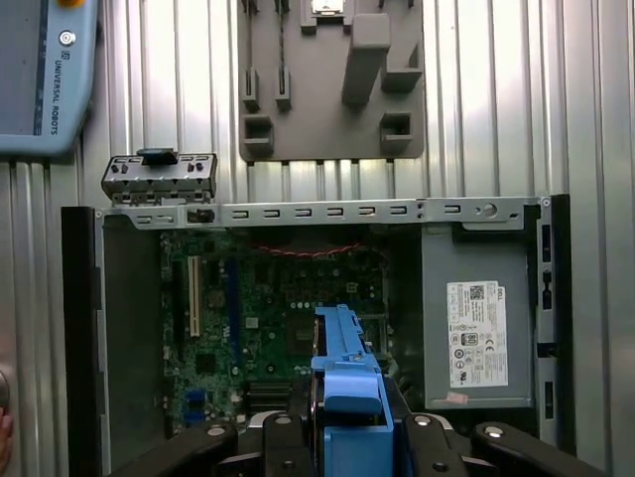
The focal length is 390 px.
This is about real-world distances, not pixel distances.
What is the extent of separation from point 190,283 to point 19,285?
0.701ft

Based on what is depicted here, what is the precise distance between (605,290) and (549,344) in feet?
0.772

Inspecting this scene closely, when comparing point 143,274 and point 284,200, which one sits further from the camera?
point 284,200

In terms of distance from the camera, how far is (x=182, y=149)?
1.472 ft

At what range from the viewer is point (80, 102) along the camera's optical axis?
1.367 ft

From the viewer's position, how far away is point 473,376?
0.286 m

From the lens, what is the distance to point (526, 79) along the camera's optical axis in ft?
1.458

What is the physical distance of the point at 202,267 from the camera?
425 mm

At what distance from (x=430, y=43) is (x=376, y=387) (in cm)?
43.9

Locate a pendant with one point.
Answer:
(45, 71)

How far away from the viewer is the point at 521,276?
28.5 cm

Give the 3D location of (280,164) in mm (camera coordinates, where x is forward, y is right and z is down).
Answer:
(448, -43, -90)

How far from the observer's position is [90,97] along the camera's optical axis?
428 mm

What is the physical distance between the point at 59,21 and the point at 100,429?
1.351 ft

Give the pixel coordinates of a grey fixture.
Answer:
(332, 79)

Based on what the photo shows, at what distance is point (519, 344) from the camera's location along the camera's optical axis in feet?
0.936

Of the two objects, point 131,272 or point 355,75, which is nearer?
point 131,272

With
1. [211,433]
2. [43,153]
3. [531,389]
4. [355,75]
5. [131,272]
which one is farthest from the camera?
[43,153]

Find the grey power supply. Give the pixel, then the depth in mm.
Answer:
(477,333), 286 mm

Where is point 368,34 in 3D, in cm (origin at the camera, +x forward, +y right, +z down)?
(30.0, 3.9, -16.1)
